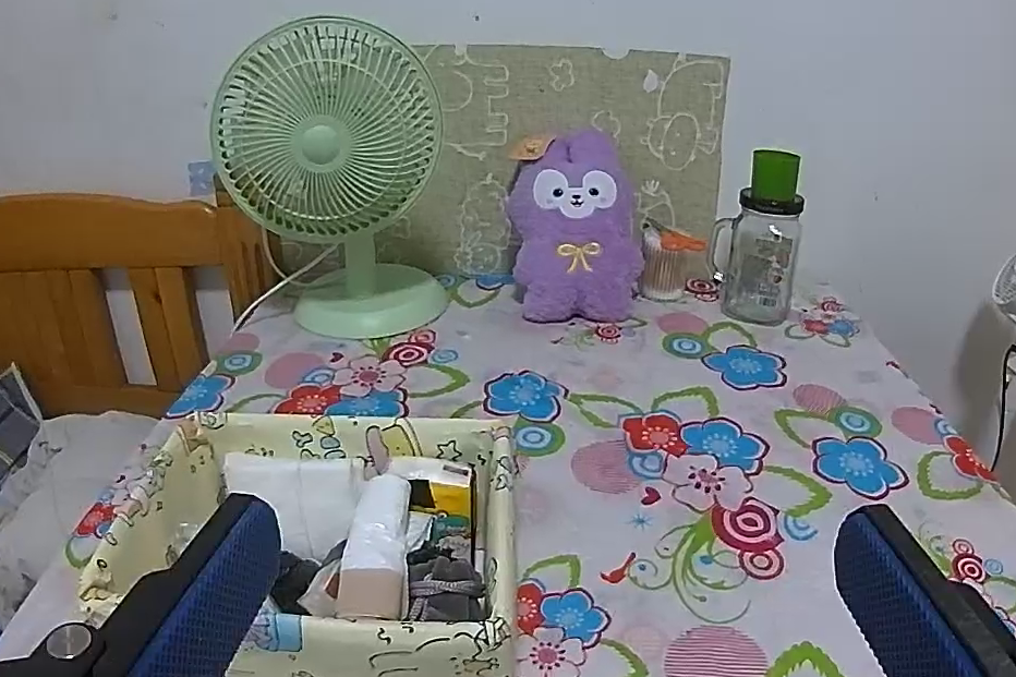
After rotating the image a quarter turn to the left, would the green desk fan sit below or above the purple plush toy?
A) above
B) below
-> B)
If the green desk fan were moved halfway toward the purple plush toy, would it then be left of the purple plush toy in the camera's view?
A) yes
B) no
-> A)
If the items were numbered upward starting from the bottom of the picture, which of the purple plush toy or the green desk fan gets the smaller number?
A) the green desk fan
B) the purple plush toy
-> B)
